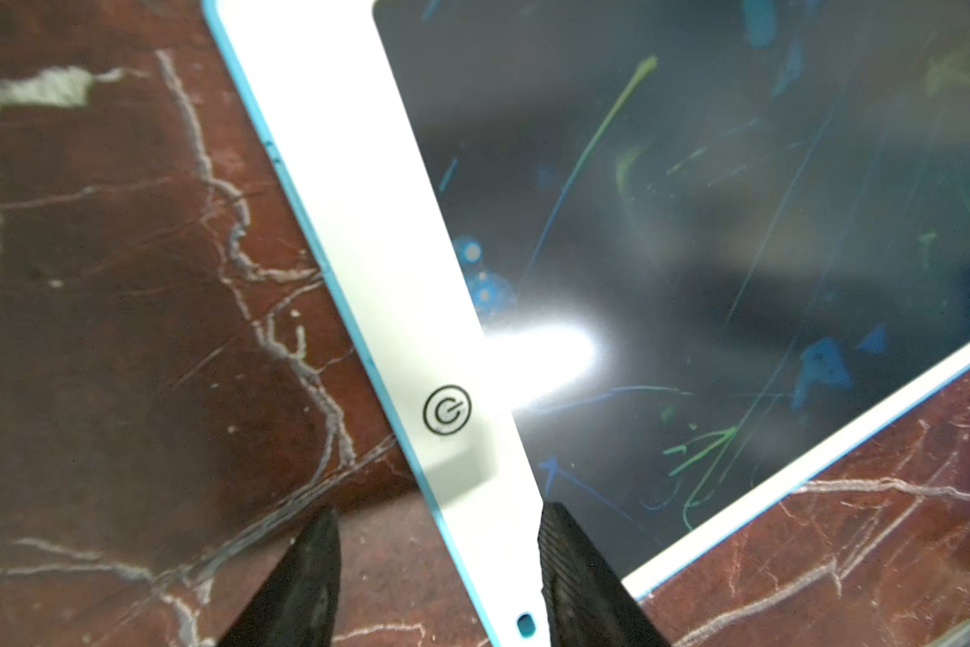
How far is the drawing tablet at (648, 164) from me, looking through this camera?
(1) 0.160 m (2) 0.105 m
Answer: 2
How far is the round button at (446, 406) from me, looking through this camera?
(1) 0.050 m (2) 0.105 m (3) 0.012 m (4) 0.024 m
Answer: 2
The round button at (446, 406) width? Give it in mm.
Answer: 13 mm
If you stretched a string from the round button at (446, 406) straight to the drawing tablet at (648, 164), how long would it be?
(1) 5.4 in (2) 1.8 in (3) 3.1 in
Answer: 3
